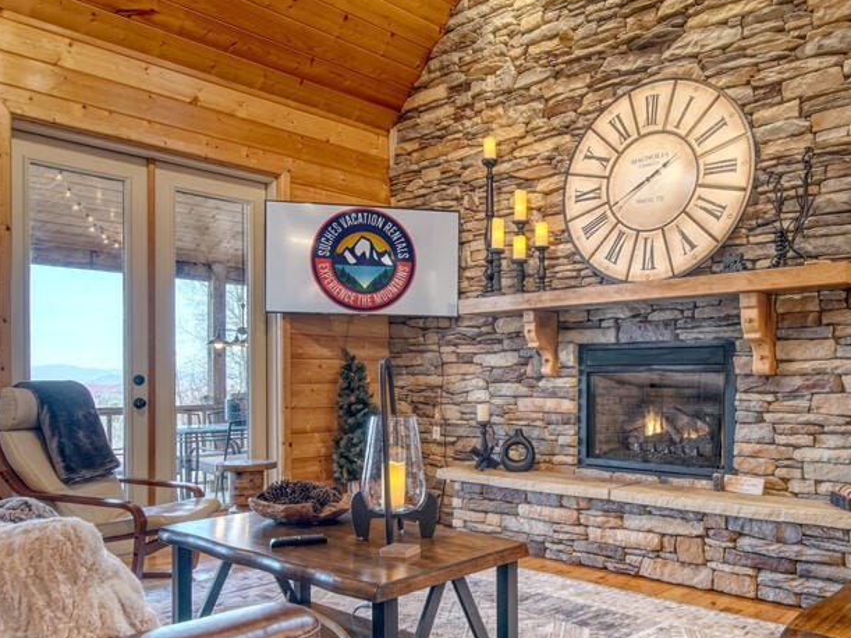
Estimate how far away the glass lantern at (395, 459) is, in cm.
240.8
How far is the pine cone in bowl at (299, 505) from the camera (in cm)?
267.6
